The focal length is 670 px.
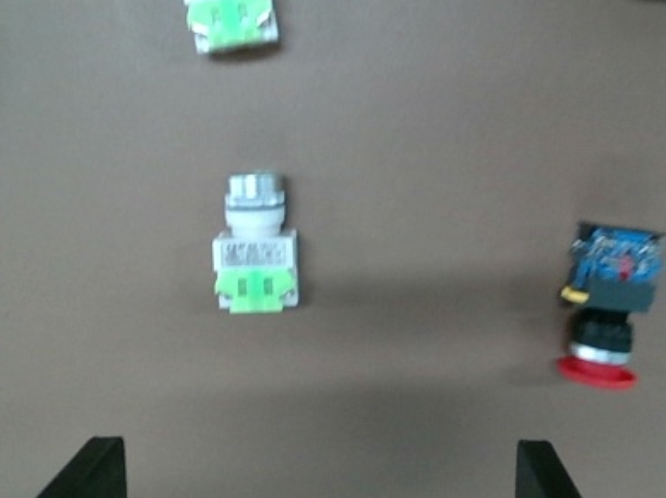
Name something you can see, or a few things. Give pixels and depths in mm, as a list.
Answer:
- green buttons [259, 245]: 303 mm

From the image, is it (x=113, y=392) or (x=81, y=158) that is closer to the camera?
(x=81, y=158)

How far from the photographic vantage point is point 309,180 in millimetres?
325

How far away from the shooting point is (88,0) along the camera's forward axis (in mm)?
306

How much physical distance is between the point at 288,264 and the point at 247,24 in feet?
0.353

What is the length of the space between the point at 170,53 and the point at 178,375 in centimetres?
16.0

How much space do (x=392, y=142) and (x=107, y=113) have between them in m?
0.138

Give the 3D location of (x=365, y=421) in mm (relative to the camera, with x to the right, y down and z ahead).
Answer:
(17, 90, 352)

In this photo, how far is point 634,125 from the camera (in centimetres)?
32.1

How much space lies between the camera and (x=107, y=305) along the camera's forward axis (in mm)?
337

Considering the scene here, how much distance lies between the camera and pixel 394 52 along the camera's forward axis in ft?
1.025

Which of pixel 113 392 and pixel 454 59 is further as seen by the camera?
pixel 113 392

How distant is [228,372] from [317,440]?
2.33 inches

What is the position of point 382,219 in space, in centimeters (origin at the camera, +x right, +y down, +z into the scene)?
(2.5, -1.5, 32.9)

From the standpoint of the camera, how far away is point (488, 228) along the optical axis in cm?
33.1

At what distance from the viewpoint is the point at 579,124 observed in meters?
0.321

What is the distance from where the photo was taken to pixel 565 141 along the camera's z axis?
0.322m

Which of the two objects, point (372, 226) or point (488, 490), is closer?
point (372, 226)
